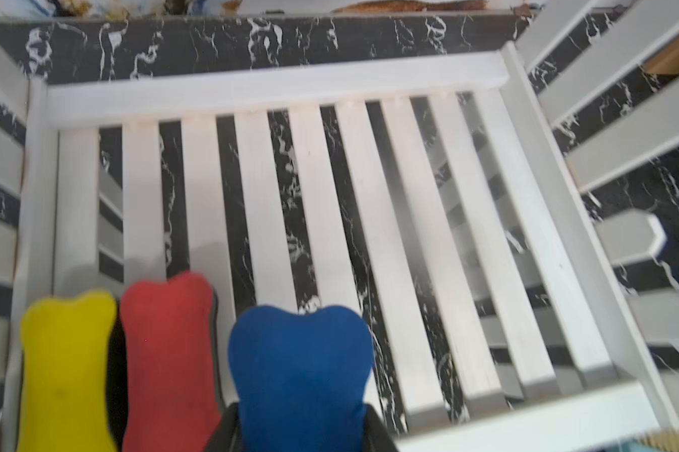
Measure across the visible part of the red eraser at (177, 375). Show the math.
Physical size ≈ 3.4 cm
Endpoints: (128, 377), (214, 375)
Apparent size = sqrt((214 - 128)^2 + (377 - 375)^2) = 86 px
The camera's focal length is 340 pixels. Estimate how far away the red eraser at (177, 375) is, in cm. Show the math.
Distance from the camera = focal length * physical size / apparent size = 340 * 3.4 / 86 = 13.4 cm
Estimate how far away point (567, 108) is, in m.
0.19
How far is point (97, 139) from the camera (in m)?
0.18
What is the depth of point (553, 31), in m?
0.19
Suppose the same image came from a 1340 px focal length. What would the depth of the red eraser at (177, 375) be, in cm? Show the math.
Distance from the camera = focal length * physical size / apparent size = 1340 * 3.4 / 86 = 53.0 cm
